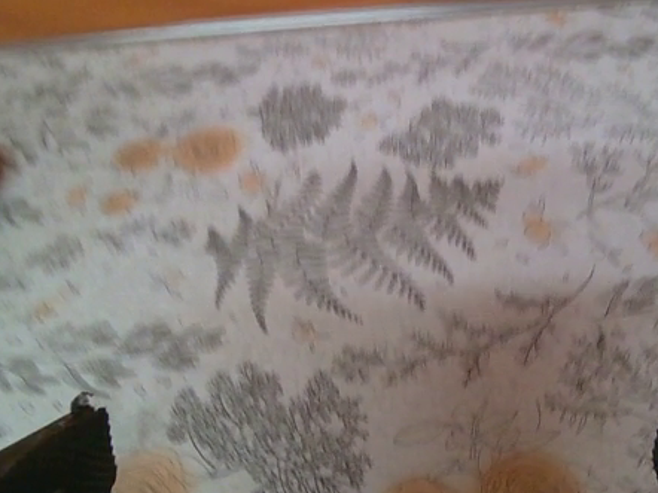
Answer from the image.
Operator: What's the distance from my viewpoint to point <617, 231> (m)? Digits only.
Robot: 0.272
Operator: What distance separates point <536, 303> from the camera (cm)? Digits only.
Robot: 25.4
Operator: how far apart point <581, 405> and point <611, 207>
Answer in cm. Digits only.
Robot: 11.0
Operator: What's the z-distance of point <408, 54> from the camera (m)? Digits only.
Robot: 0.382
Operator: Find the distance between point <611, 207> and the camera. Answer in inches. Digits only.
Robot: 11.1
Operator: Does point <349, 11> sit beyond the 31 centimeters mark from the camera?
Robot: yes
